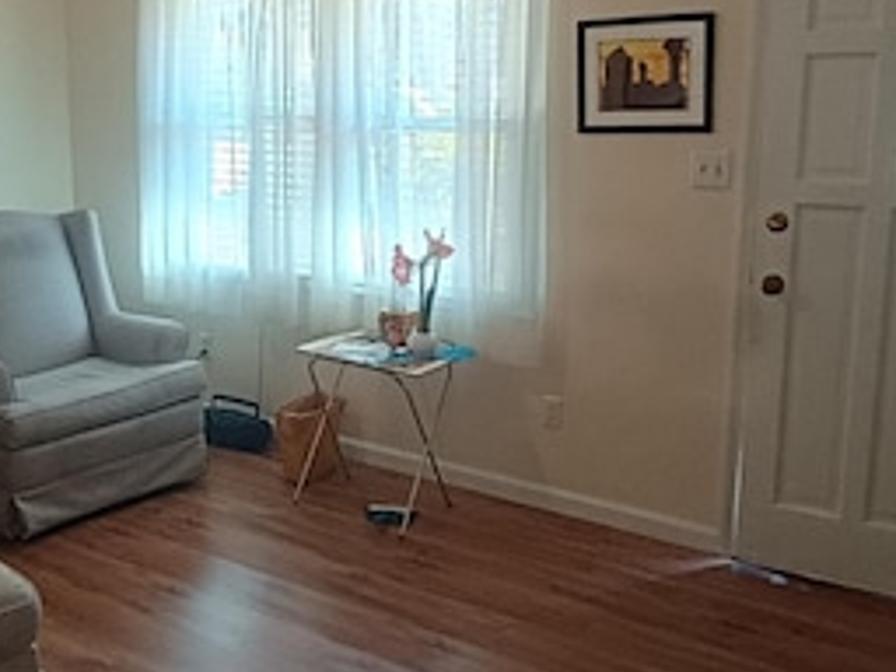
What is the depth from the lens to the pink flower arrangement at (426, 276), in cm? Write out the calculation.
Opposite edges: (437, 230), (409, 331)
True span across the view ≈ 38.3 cm
Apparent span = √((437 − 409)² + (331 − 230)²) = 105 px
Focal length ≈ 1020 px
Distance = focal length × true span ÷ apparent span = 1020 × 38.3 ÷ 105 = 372.1 cm
